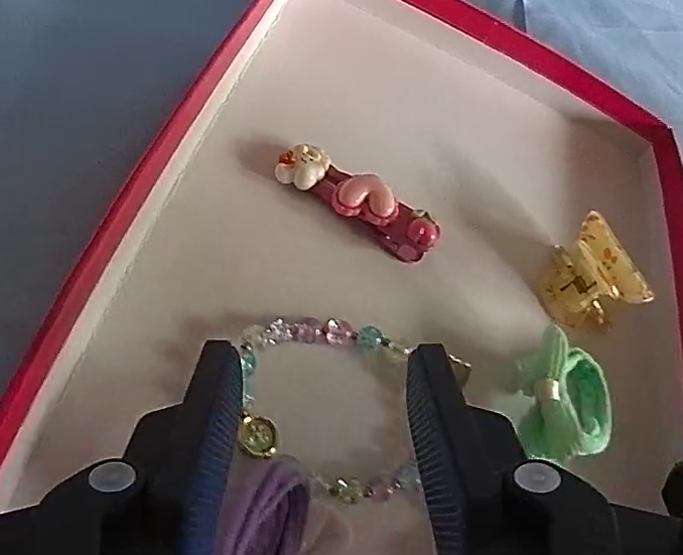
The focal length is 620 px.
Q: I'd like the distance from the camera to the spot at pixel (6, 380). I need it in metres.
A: It's about 0.156 metres away.
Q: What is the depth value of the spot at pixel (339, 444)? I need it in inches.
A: I'd estimate 6.7 inches.
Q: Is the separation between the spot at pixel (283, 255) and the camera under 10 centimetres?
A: no
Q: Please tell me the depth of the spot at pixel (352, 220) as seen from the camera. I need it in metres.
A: The depth is 0.212 metres.
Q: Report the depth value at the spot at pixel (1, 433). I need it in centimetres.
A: It's 11.5 centimetres away.
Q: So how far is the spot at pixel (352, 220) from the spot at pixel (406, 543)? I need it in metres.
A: I'd say 0.107 metres.
